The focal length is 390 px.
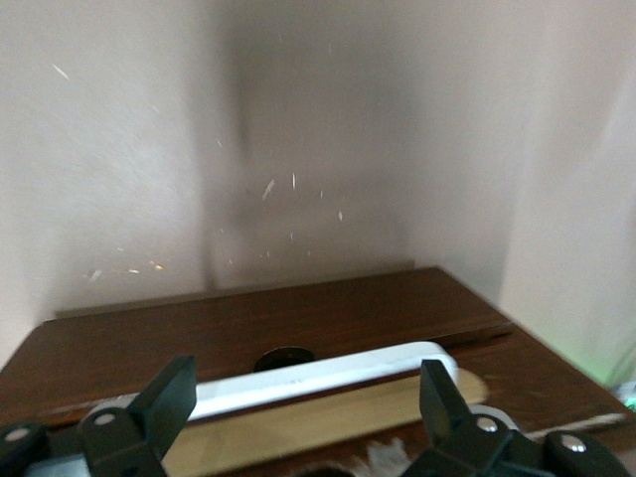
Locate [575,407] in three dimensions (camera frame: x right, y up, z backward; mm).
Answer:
(129, -83, -193)

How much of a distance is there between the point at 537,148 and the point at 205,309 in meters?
0.329

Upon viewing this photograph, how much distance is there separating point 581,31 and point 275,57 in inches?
10.50

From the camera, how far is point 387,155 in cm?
32.0

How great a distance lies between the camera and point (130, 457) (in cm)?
8.9

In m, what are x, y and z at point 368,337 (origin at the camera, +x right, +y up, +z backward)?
(0.031, -0.063, -0.256)

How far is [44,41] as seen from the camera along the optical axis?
9.14 inches

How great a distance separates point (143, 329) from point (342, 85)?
0.230 m

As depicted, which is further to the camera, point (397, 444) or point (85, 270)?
point (85, 270)

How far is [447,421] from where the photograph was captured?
0.375 feet

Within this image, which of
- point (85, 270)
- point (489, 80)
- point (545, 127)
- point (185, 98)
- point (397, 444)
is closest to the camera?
point (397, 444)

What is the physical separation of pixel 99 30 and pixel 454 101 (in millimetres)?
262

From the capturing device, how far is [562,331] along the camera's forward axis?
46.2 centimetres

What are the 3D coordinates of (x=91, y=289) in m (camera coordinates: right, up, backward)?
(-0.175, -0.036, -0.291)

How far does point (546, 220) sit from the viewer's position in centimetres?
39.2

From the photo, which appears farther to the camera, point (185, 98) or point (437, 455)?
point (185, 98)

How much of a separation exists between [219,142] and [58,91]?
0.103 m

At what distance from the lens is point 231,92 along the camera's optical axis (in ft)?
0.888

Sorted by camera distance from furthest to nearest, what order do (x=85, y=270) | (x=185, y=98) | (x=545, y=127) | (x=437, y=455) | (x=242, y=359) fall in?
(x=545, y=127)
(x=85, y=270)
(x=185, y=98)
(x=242, y=359)
(x=437, y=455)

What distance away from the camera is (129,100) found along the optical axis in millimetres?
255

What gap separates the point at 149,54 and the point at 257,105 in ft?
0.250

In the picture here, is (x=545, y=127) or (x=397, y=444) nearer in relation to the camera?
(x=397, y=444)

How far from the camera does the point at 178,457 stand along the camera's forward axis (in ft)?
0.555
